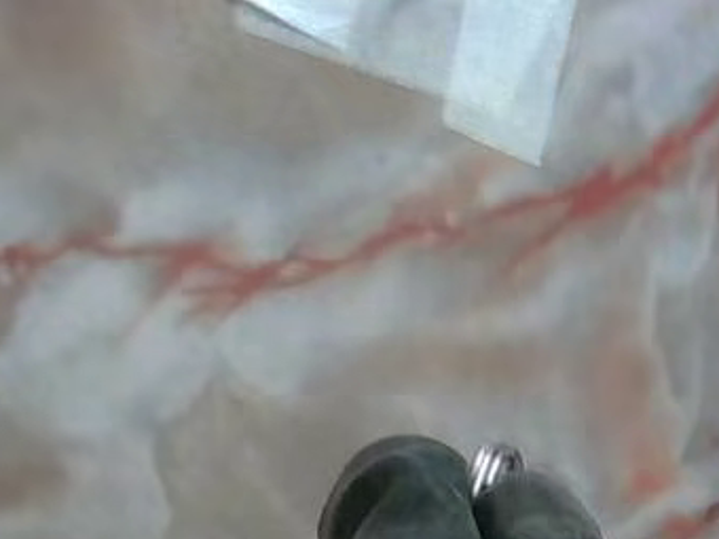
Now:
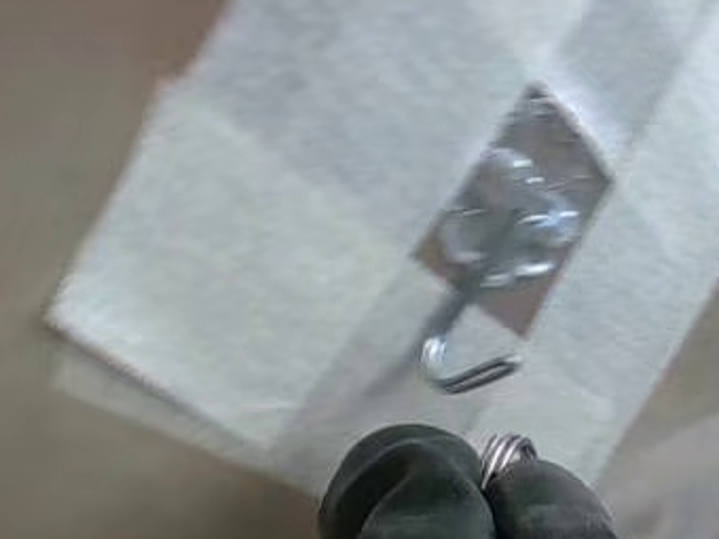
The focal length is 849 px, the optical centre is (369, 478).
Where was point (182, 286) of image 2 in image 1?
out of view
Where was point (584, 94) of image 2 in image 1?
out of view
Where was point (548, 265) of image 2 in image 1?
out of view
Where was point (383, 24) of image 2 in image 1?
out of view
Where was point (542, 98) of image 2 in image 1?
out of view
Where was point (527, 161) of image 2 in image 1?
out of view
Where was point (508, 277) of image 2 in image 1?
out of view
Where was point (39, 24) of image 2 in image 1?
out of view
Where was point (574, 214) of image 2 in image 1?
out of view
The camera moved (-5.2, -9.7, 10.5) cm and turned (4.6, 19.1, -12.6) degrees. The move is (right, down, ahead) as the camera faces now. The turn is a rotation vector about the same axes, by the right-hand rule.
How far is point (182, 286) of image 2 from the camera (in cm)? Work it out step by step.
Match in image 1: out of view, so can't triangulate
Depth ≈ 9.4 cm
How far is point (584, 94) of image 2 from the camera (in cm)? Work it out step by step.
Match in image 1: out of view, so can't triangulate
Depth ≈ 10.8 cm
